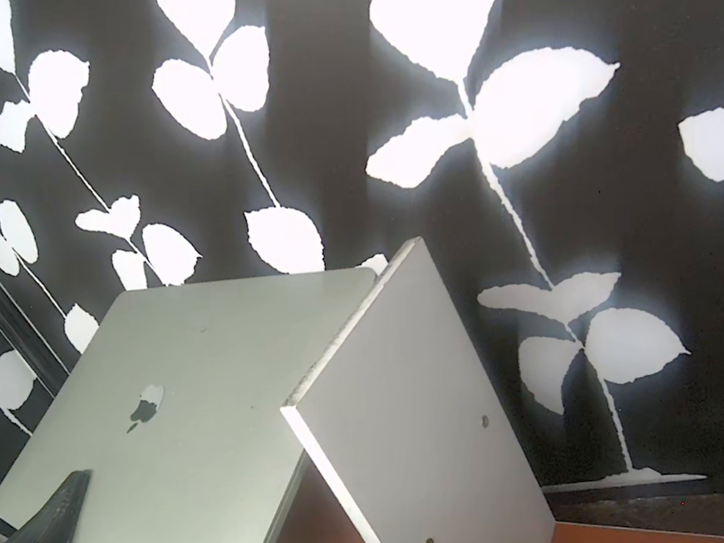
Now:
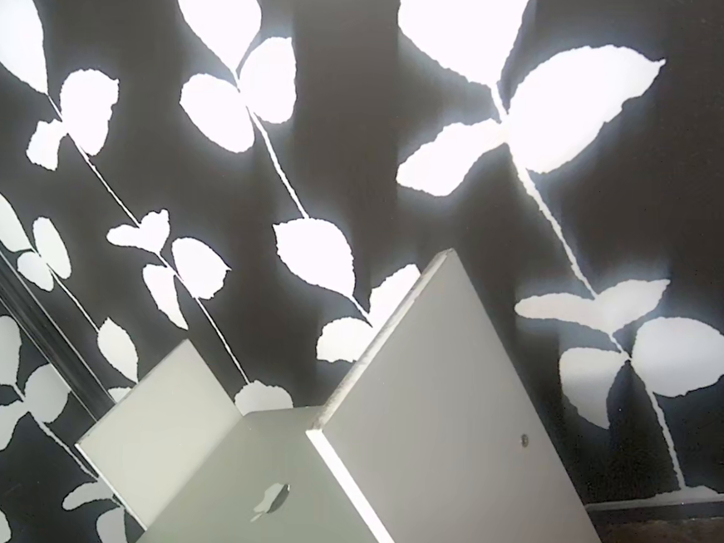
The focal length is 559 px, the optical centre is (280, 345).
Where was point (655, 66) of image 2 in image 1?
[610, 68]
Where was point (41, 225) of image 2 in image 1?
[7, 208]
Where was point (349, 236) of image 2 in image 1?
[319, 225]
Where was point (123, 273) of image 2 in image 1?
[92, 258]
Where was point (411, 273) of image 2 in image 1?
[379, 262]
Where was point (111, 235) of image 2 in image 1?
[80, 220]
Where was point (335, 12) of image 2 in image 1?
[308, 3]
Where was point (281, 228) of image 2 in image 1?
[252, 216]
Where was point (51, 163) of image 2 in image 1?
[18, 145]
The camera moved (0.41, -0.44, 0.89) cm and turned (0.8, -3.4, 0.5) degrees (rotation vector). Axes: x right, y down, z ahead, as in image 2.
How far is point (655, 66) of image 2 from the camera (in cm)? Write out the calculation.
In image 1: (610, 68)
Lens distortion: small, but non-square pixels can throw off triangulation
Depth by eye ≈ 37.2 cm
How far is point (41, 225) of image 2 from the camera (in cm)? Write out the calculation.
In image 1: (7, 208)
Lens distortion: small, but non-square pixels can throw off triangulation
Depth by eye ≈ 76.3 cm
